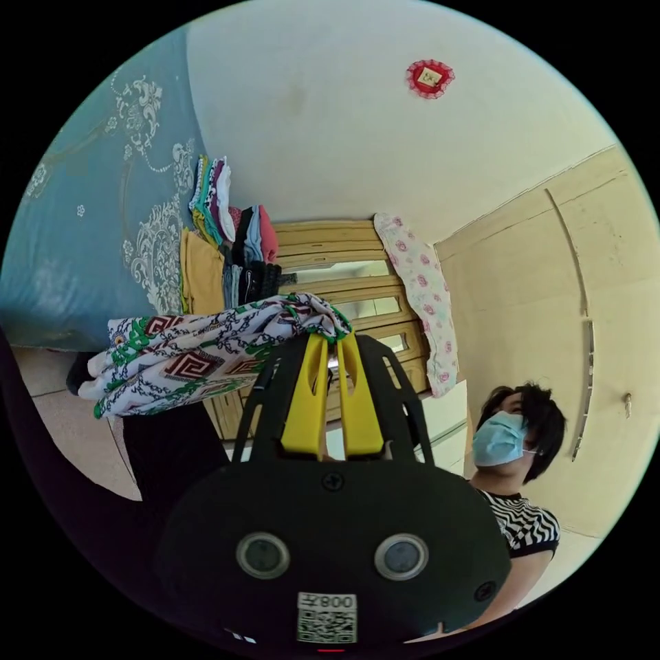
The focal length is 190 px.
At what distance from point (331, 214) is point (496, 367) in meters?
2.912

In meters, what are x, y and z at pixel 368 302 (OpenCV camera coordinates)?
(0.353, -0.321, 1.843)

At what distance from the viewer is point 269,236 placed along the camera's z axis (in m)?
1.196

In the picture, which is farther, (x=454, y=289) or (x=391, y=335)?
(x=454, y=289)

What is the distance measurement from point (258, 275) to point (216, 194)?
530mm

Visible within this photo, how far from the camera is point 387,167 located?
44.30 inches

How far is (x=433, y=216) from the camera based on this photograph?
192.4 centimetres

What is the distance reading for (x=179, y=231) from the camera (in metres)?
0.534

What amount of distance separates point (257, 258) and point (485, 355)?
307.5 centimetres

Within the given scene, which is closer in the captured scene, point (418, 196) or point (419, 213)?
point (418, 196)

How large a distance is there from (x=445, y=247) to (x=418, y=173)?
1.878m

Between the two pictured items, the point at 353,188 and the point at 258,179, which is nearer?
the point at 258,179

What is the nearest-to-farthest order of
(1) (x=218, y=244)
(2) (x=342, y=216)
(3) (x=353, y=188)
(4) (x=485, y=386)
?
1. (1) (x=218, y=244)
2. (3) (x=353, y=188)
3. (2) (x=342, y=216)
4. (4) (x=485, y=386)

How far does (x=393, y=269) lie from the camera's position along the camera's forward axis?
1.906 metres

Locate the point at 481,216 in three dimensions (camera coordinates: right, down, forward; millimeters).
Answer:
(2053, -1635, 1865)

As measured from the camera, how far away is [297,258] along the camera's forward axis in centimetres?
164.8

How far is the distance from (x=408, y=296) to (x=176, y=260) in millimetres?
1866

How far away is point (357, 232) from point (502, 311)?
7.055ft

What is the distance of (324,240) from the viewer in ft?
5.629

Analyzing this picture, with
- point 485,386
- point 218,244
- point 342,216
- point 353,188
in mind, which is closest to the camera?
point 218,244

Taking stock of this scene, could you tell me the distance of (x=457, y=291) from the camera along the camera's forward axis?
8.710ft

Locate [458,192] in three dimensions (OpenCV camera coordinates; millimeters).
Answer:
(1317, -1480, 1415)

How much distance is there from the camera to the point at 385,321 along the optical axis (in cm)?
185.7
